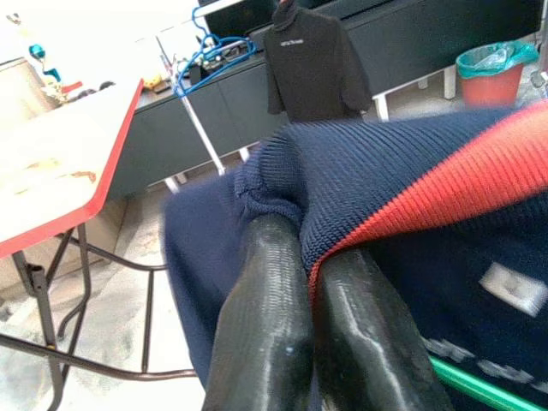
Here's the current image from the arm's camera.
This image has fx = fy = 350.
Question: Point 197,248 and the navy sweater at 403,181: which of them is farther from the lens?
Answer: Point 197,248.

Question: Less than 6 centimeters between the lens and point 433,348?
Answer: No.

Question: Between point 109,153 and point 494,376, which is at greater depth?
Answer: Point 109,153.

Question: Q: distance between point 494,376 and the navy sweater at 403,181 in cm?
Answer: Around 6.9 centimeters.

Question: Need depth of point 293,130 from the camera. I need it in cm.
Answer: Around 7.9 centimeters.

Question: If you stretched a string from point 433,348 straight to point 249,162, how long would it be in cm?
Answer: Around 7.3 centimeters.

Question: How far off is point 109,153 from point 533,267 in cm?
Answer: Around 61.1 centimeters.

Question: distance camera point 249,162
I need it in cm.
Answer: Around 9.1 centimeters.

